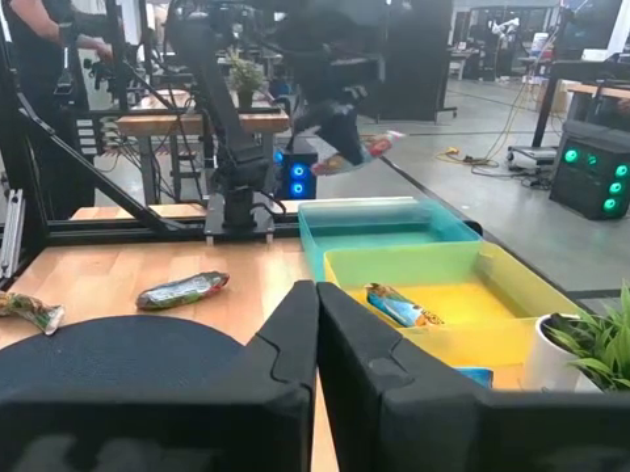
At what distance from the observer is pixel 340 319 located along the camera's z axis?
0.267 feet

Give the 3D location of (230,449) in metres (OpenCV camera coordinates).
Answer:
(-0.007, 0.017, 0.034)

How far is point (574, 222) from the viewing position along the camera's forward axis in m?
3.282

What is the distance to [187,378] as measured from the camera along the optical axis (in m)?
0.446

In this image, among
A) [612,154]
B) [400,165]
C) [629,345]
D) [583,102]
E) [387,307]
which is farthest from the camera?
[400,165]

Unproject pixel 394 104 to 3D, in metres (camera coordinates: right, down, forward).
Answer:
(0.999, -1.691, 5.522)

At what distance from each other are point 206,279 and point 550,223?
10.596 feet

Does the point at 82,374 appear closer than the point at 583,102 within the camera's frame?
Yes

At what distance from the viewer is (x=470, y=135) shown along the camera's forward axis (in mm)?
5278

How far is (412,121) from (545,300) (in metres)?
5.424

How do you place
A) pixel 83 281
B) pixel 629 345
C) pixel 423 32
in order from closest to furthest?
pixel 629 345 → pixel 83 281 → pixel 423 32

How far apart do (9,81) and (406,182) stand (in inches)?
137.85

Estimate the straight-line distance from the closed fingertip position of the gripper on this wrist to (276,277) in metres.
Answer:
0.548

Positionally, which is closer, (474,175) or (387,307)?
(387,307)

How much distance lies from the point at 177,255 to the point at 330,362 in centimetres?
65.9

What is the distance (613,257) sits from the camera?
2.786 m

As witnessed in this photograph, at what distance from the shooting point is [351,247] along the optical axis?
2.490ft

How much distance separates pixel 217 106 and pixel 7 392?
0.515 meters

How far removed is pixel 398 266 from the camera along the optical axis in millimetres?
625

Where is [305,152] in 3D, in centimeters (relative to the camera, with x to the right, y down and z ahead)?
(-7.4, -56.2, 285.2)

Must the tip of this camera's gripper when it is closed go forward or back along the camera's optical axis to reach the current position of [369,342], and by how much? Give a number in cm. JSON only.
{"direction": "back", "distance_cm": 3.8}

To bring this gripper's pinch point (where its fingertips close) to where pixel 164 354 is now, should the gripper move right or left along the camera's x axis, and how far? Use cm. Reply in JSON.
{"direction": "left", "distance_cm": 17.4}

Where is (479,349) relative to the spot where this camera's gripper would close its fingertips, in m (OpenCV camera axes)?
(0.180, 0.107, 0.374)

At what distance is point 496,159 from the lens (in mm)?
4512

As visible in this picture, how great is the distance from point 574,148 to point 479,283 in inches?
135.76

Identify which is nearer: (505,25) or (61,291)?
(61,291)

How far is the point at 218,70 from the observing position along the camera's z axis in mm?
720
